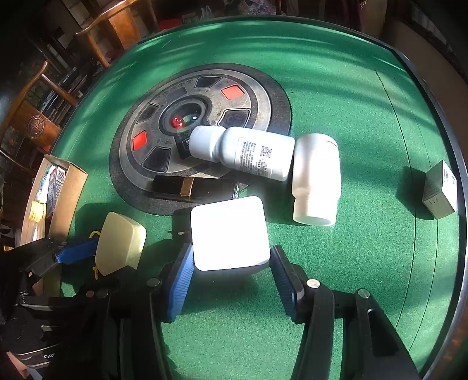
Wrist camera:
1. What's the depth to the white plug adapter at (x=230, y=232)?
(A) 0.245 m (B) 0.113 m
(B) 0.113 m
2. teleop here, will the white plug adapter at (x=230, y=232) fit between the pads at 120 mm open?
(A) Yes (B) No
(A) Yes
